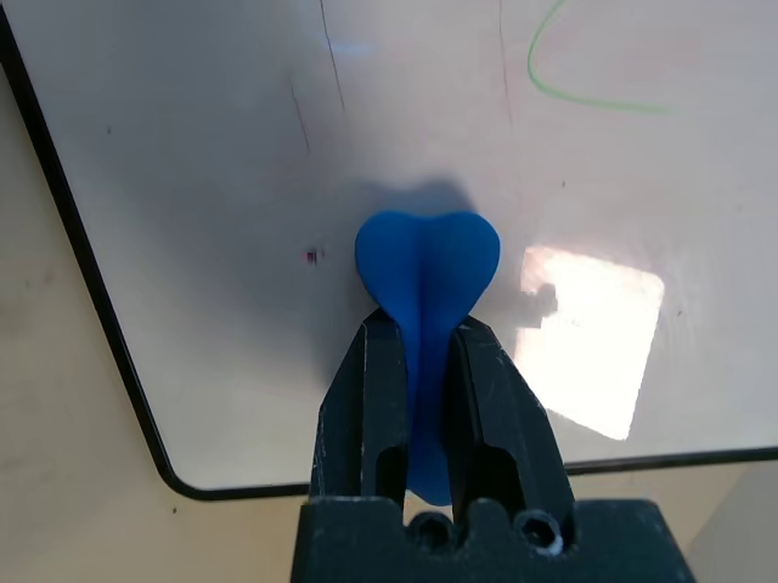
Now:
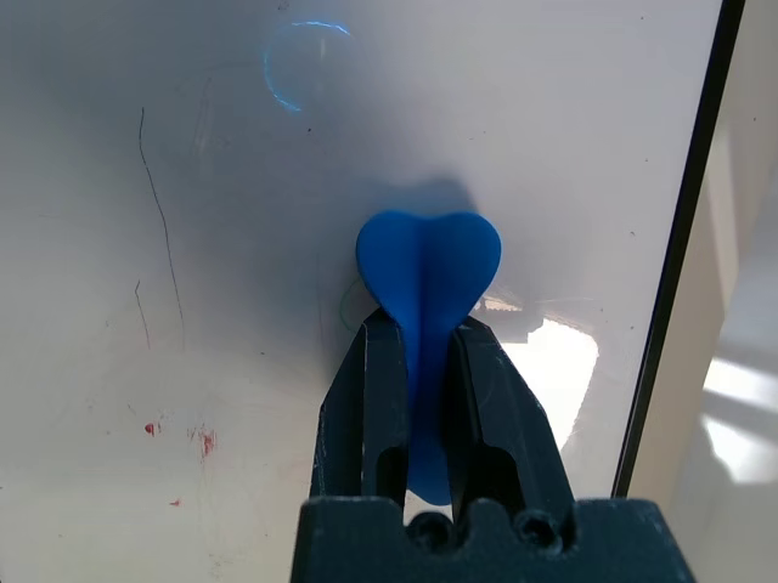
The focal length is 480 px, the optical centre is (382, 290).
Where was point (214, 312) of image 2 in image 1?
[363, 108]
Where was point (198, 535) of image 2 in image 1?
hidden
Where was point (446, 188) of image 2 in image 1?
moved
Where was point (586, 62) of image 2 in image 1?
out of view
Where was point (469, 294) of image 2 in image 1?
on the gripper
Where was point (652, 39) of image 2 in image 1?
out of view
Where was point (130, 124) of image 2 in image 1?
out of view
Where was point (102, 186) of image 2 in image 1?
out of view
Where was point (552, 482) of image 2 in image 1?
on the gripper
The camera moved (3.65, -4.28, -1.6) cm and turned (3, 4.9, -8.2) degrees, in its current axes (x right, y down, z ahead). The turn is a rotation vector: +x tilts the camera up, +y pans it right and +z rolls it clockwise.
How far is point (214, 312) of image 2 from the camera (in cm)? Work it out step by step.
Same point in image 1: (363, 108)
Lens distortion: small
With the camera's turn undone = (363, 108) rotated by (-3, -4.9, 8.2) degrees = (347, 132)
Shift in y = 132 - 312 = -180 px
Pixels from centre = 132 - 290 = -158 px
Depth = (focal length · move down - pixels from centre · move ahead) / shift = (480 · (-4.28) - (-158) · (-1.6)) / (-180) = (-2054.4 - 252.8) / (-180) = -2307.2 / (-180) = 12.8 cm
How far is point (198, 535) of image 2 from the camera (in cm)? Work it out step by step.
Same point in image 1: hidden, so can't triangulate
Depth ≈ 14.7 cm
